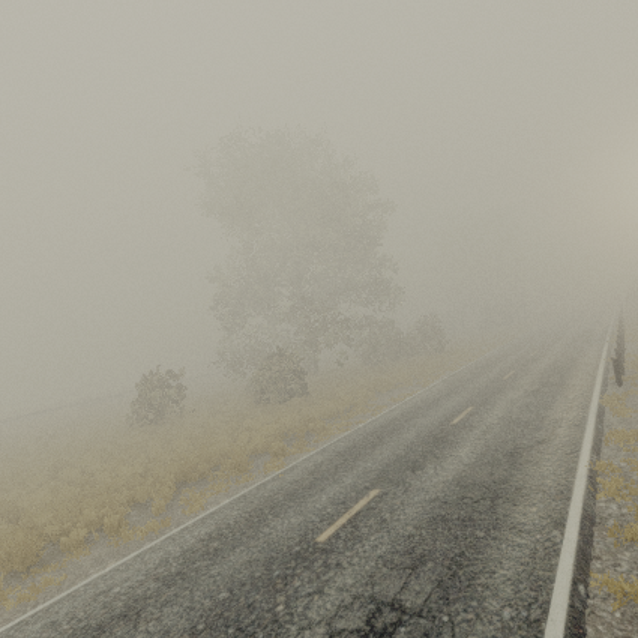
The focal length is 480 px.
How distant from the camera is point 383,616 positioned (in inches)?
222

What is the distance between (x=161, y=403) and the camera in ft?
84.3

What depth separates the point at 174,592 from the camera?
7121 mm

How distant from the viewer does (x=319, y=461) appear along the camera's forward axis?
509 inches

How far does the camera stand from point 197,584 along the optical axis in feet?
23.7

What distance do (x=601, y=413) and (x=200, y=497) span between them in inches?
431

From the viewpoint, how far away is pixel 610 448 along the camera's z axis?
10400mm

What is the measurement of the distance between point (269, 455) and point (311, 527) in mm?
7242

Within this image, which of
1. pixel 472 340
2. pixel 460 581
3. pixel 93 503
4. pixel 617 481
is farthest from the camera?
pixel 472 340

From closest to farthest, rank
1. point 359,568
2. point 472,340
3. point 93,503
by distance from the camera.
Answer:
point 359,568 → point 93,503 → point 472,340

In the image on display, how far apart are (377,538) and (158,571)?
3.62 metres

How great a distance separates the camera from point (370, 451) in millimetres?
12840

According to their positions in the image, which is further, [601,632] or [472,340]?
[472,340]

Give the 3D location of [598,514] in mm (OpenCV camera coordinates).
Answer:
(4439, 3104, 7516)

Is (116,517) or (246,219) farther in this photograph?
(246,219)

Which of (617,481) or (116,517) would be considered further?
(116,517)

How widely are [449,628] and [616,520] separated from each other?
12.3ft

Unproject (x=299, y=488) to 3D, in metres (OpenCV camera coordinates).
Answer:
(-0.42, 3.81, 10.86)

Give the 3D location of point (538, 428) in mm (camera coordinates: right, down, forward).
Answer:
(5654, 2833, 12204)

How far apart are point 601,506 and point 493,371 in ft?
52.2

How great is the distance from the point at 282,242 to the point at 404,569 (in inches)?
1325

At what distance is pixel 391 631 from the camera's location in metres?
5.35

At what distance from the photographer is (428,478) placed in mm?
9892
